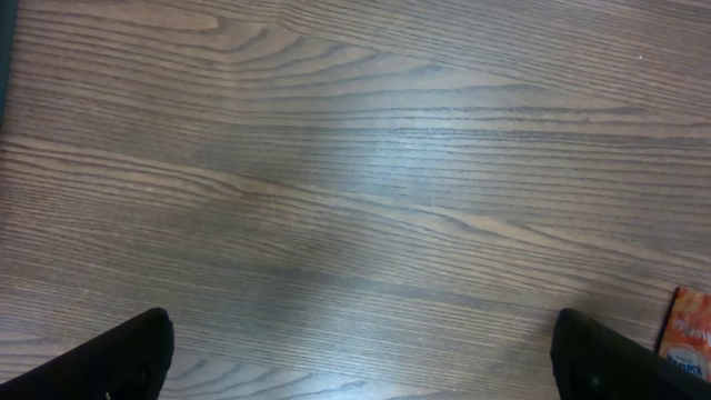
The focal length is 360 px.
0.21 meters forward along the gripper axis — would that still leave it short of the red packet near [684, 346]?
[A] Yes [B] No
B
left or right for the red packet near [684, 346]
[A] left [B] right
B
